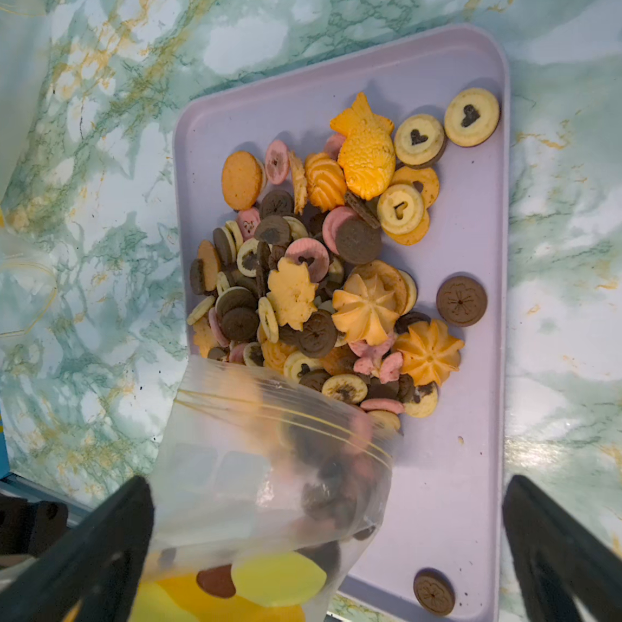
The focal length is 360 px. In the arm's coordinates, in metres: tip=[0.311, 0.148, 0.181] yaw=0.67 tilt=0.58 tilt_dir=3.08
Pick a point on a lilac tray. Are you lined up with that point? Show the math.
Lilac tray: at (440, 530)
Where the gripper would land: (424, 355)
Gap right in the image ≈ 0.011 m
Gap up in the image ≈ -0.122 m
Image right, in the arm's axes = (cos(yaw), sin(yaw)) = (cos(0.67), sin(0.67)) = (0.784, 0.621)
Image up, in the arm's axes = (-sin(yaw), cos(yaw)) = (-0.621, 0.784)
Move = gap right * image right + gap up * image up = 0.011 * (0.784, 0.621) + (-0.122) * (-0.621, 0.784) = (0.084, -0.089) m
Target = tip + move = (0.311, 0.148) + (0.084, -0.089) = (0.395, 0.059) m
Length of the move = sqrt(0.084^2 + (-0.089)^2) = 0.122 m
Lined up (within 0.02 m)? 0.122 >= 0.02, so no
